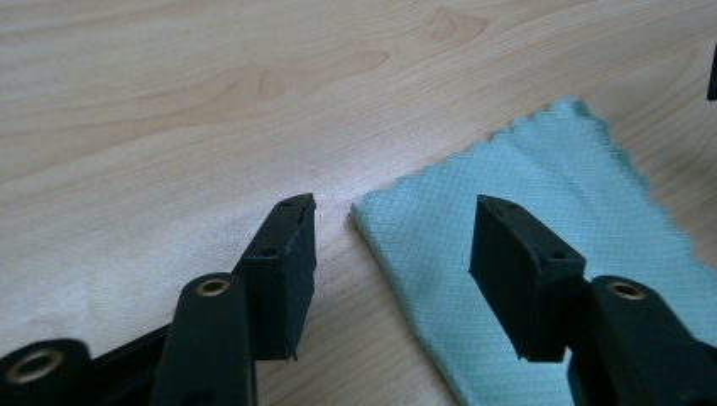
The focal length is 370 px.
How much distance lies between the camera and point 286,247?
0.241ft

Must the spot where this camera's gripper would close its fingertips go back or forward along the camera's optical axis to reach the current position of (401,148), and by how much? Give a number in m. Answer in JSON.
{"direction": "forward", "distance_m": 0.037}

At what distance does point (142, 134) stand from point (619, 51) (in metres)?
0.251

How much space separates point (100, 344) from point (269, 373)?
0.047 metres

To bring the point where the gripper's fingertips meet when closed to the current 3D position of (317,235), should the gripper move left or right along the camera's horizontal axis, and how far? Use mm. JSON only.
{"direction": "left", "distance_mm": 24}

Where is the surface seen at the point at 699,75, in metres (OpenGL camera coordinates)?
(0.202, 0.076, -0.217)

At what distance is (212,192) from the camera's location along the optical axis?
126 mm

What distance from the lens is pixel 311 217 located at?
0.096m

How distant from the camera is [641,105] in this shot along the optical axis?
0.636 feet

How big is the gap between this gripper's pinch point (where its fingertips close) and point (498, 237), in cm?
3.7

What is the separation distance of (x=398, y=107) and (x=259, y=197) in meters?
0.072

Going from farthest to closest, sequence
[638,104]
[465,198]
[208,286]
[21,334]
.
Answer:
[638,104]
[465,198]
[21,334]
[208,286]

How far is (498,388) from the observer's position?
115 mm

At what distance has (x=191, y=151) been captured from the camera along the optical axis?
13.1 cm

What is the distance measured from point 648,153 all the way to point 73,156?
9.65 inches

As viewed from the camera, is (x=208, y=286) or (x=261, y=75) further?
(x=261, y=75)

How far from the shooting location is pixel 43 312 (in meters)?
0.102

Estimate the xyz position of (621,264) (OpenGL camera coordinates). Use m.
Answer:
(0.106, -0.025, -0.147)

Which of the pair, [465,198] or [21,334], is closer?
[21,334]

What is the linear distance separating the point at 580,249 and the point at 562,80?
9.5 cm

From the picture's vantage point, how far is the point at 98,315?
104 millimetres

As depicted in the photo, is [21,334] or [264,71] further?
[264,71]

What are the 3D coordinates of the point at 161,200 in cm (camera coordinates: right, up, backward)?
(-6.6, 0.1, -12.2)

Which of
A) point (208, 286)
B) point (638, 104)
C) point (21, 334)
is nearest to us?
point (208, 286)

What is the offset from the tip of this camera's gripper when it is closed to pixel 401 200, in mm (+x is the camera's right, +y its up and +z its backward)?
(6, 9, -21)

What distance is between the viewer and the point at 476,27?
7.64 inches

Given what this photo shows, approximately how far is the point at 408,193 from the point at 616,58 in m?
0.167
